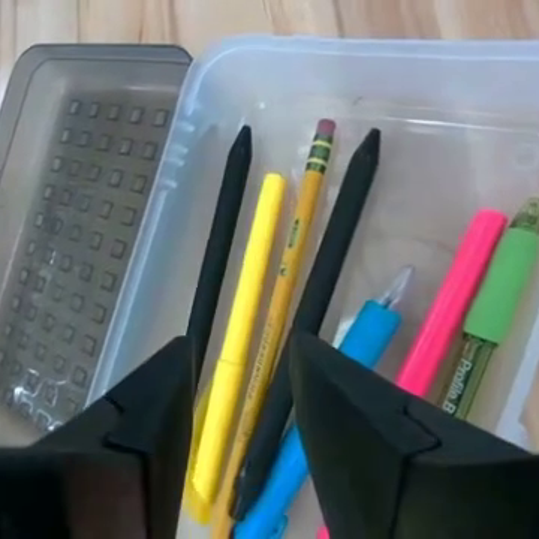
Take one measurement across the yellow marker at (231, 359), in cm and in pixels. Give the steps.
Real span ≈ 12.6 cm
Edges: (200, 498), (273, 174)
Apparent span = √((273 − 200)² + (498 − 174)²) = 332 px
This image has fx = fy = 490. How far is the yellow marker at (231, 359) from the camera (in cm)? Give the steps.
Depth = focal length × real span ÷ apparent span = 490 × 12.6 ÷ 332 = 18.6 cm
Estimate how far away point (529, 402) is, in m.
0.145
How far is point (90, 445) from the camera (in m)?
0.060
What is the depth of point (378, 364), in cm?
16.6
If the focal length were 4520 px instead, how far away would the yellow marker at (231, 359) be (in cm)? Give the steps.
Depth = focal length × real span ÷ apparent span = 4520 × 12.6 ÷ 332 = 171.5 cm
